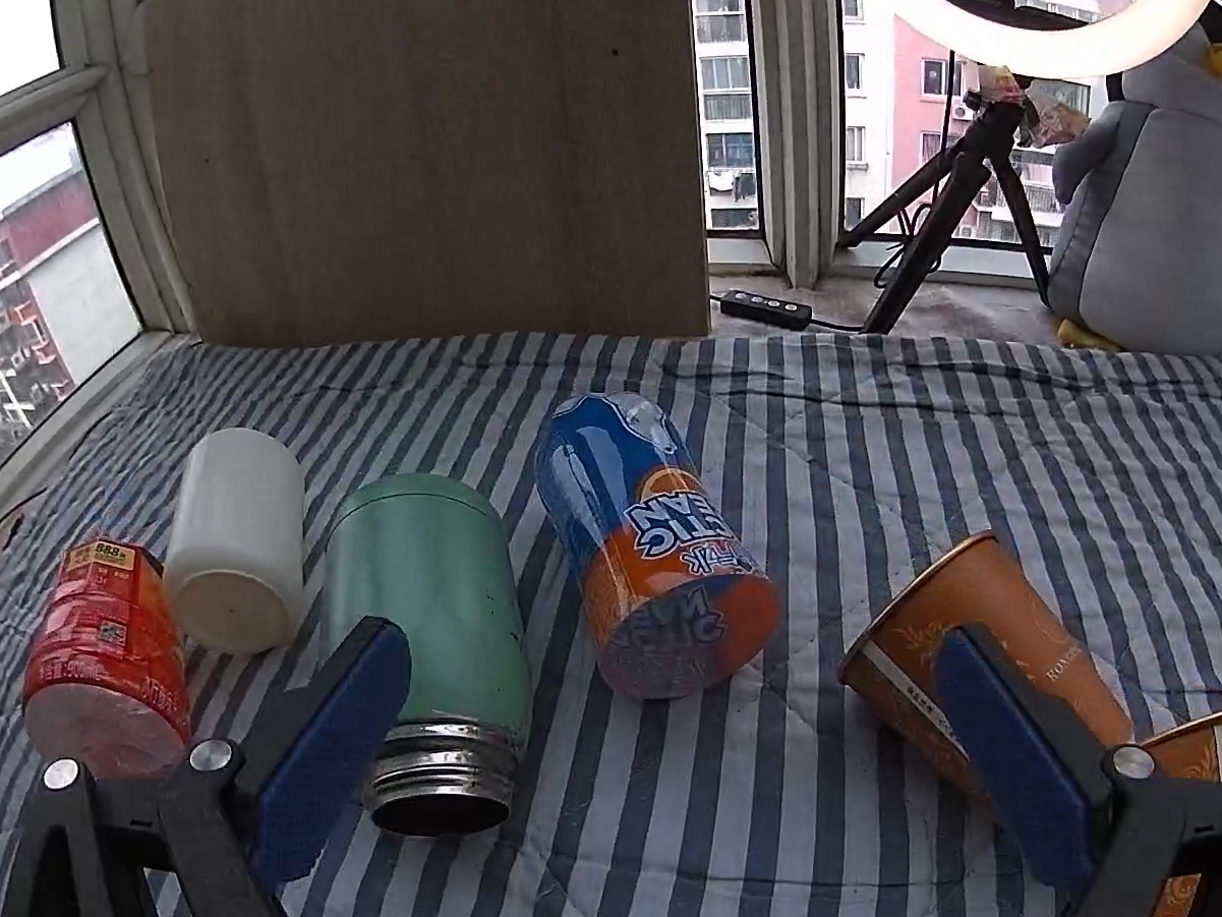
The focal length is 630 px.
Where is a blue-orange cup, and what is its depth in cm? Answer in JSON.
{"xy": [657, 551], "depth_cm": 19.4}
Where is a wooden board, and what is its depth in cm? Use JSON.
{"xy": [433, 93], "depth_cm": 37.7}
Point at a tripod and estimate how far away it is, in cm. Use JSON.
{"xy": [966, 190], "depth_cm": 34.2}
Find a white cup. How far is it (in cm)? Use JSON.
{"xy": [235, 540], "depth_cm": 21.7}
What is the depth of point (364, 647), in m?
0.09
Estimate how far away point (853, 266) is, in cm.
48.6
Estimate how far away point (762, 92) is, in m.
0.42
